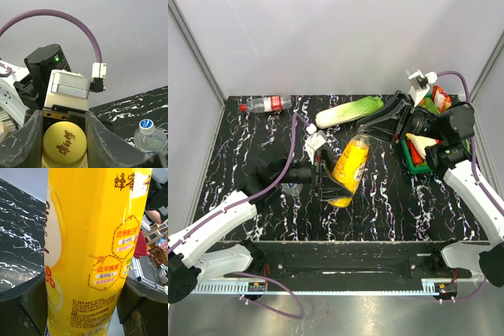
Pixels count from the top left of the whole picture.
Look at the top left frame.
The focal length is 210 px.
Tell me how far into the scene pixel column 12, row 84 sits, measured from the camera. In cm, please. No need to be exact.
Its depth is about 41 cm.
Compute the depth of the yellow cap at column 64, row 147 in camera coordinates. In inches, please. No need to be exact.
Looks like 5 in.
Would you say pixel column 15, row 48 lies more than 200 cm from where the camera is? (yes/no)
No
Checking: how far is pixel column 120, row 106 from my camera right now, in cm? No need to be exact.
It's roughly 83 cm from the lens.
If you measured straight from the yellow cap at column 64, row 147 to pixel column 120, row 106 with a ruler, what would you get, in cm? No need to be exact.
~72 cm
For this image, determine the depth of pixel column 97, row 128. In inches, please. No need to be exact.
Somewhere near 4 in.
